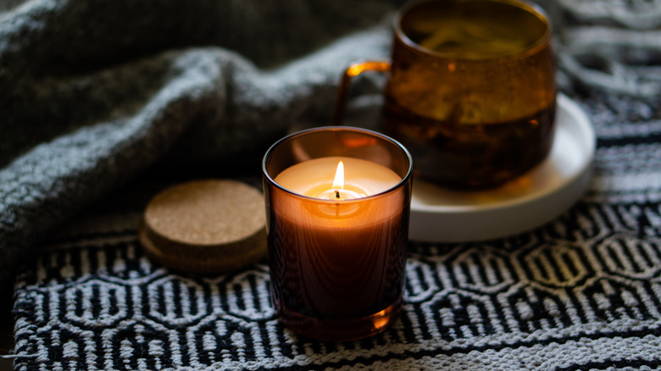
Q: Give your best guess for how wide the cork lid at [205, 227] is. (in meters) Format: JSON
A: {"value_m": 0.075}
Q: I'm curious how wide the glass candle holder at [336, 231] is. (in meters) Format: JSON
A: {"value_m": 0.073}
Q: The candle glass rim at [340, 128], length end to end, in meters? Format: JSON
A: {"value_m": 0.076}
